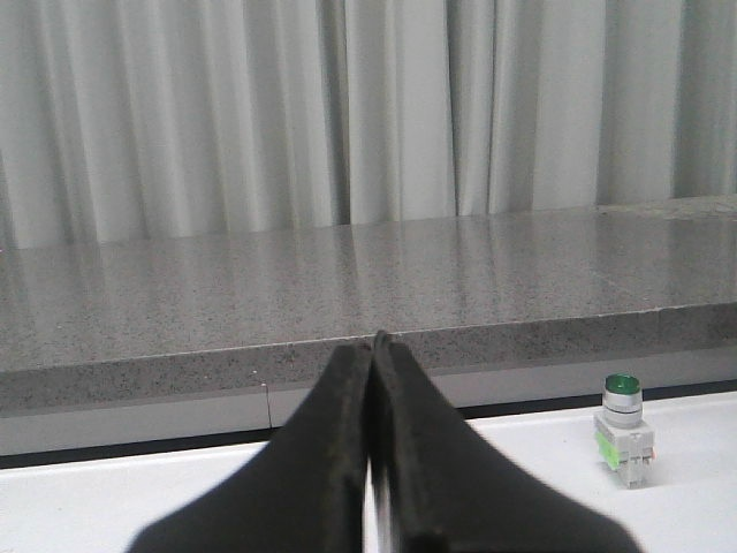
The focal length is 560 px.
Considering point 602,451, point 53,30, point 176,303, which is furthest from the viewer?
point 53,30

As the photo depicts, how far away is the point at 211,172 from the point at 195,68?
0.640ft

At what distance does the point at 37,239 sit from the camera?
43.21 inches

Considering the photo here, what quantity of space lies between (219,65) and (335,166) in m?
0.286

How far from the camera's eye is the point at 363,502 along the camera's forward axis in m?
0.088

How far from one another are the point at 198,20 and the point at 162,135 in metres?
0.224

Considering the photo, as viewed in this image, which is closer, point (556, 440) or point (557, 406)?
point (556, 440)

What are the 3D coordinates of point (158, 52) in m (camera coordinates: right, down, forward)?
(-0.383, -0.360, 1.033)

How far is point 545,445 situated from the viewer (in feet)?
1.631

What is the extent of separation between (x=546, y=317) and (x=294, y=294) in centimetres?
29.2

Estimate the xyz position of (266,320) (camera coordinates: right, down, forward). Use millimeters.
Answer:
(-107, 72, 584)

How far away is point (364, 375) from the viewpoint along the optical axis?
110 millimetres

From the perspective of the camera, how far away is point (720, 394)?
556 mm

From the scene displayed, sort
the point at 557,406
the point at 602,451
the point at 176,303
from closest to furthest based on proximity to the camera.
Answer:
the point at 602,451, the point at 557,406, the point at 176,303

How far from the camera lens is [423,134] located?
1111 millimetres

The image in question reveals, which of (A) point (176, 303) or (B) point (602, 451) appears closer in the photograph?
(B) point (602, 451)

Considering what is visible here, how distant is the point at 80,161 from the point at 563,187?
37.94 inches

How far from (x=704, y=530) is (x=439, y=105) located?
2.813ft

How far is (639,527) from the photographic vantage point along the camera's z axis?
0.392 m

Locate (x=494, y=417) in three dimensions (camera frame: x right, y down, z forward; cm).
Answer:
(12.1, 16.1, 54.8)

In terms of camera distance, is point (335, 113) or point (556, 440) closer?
point (556, 440)

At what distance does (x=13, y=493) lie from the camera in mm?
485

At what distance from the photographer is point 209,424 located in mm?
540
